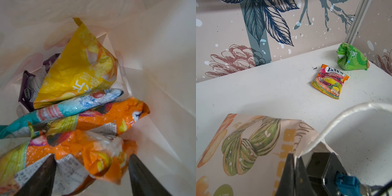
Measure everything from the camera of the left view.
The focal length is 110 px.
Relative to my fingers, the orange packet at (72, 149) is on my left.
